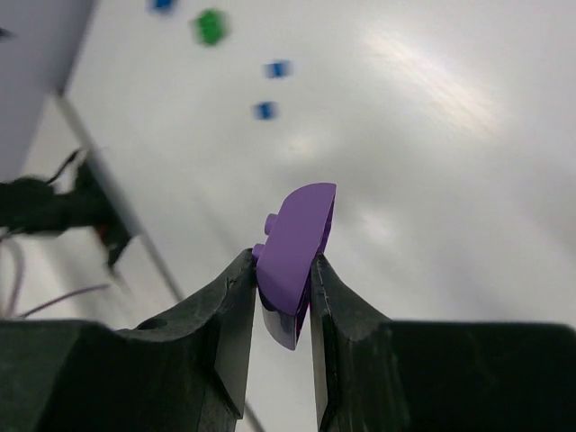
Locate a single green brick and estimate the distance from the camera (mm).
209,25, 431mm

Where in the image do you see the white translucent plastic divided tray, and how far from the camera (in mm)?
I don't see the white translucent plastic divided tray anywhere in the frame.

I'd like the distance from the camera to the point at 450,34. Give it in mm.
298mm

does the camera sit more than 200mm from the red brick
I'd need a view that shows the red brick, and this one doesn't.

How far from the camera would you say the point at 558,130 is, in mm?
260mm

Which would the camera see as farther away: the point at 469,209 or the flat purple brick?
the point at 469,209

